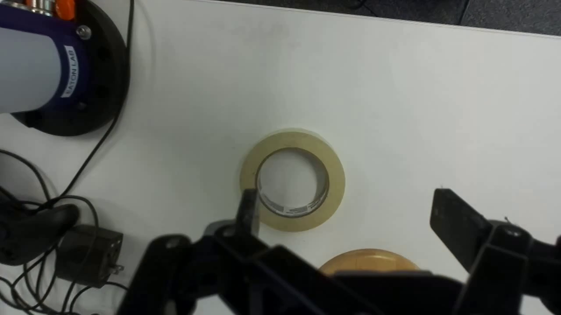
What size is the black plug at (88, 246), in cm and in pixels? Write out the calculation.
Actual span ≈ 6.7 cm
Edges: (81, 284), (93, 226)
Span in the image = √((93 − 81)² + (284 − 226)²) = 59 px
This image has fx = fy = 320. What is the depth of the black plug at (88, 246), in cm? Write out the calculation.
Depth = focal length × actual span / span in the image = 320 × 6.7 / 59 = 36.3 cm
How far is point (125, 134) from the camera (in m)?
0.383
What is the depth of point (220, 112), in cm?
36.6
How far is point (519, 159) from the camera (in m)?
0.347
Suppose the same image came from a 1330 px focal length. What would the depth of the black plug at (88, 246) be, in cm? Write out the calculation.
Depth = focal length × actual span / span in the image = 1330 × 6.7 / 59 = 151.0 cm
